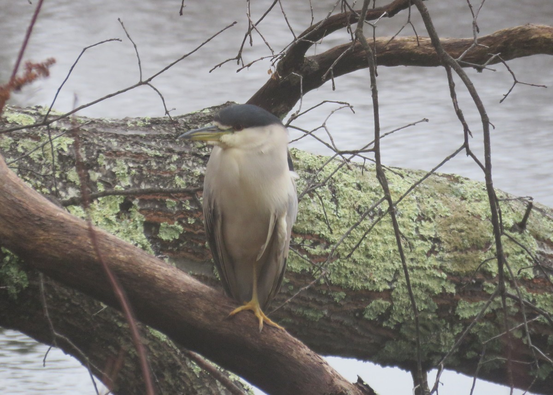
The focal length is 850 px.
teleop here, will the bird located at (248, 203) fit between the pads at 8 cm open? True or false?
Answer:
false
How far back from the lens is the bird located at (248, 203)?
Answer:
153.0 cm
